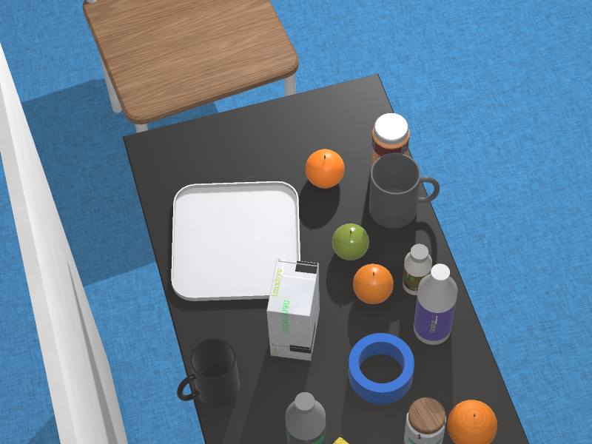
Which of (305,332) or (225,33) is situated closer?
(305,332)

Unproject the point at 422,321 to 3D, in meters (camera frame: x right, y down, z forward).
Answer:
(0.209, 0.165, 2.164)

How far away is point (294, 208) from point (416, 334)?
0.333 m

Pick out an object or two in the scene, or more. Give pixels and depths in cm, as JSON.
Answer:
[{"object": "mug", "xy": [212, 365], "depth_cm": 218.8}]

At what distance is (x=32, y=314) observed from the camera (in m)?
3.309

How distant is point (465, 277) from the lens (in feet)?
10.943

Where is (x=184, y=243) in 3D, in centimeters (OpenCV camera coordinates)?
(-19.9, 3.8, 233.1)

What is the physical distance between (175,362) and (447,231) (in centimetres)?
78.7

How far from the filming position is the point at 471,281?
3.328 meters

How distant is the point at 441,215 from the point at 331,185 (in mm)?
1124

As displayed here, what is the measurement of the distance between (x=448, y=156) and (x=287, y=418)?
165.7 cm

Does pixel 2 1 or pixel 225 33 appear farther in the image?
pixel 2 1

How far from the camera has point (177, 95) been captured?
308.5 centimetres

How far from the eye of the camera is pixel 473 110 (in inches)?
142.10

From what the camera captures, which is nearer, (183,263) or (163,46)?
(183,263)

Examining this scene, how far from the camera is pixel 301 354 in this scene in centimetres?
219.2

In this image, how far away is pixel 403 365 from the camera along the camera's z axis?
2171 mm

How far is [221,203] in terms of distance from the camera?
2373 mm
